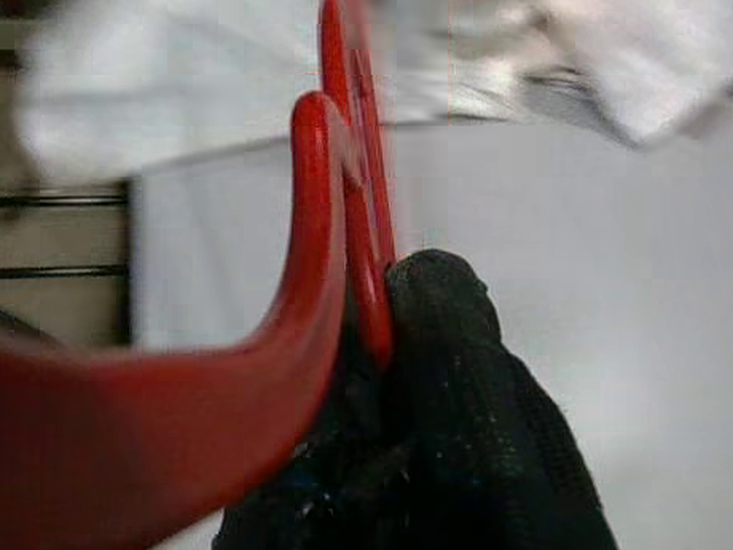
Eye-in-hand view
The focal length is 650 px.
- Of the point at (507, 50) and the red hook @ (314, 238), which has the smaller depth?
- the red hook @ (314, 238)
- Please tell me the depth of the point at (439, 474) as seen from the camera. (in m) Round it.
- around 0.06 meters
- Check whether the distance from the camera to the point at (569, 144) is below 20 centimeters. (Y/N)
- N
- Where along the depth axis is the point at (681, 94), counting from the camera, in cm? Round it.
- around 36 centimeters
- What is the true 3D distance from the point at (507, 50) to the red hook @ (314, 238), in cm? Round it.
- around 33 centimeters
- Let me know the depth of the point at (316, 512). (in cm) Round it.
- around 6 centimeters
